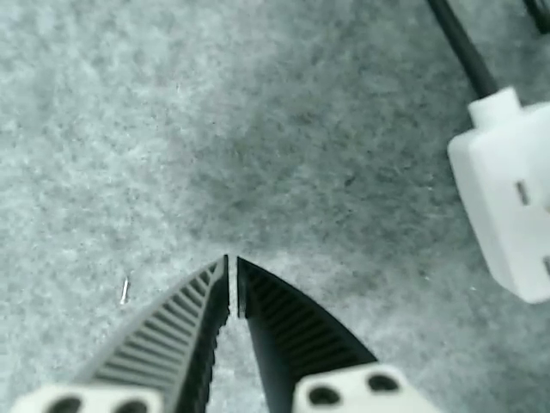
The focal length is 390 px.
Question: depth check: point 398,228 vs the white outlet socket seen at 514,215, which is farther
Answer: Point 398,228

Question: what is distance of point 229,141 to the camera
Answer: 4.5 inches

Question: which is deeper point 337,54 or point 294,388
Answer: Point 337,54

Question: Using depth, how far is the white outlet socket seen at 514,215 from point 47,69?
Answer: 5.3 inches

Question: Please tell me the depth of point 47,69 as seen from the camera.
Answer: 4.6 inches

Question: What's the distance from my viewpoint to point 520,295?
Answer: 4.0 inches

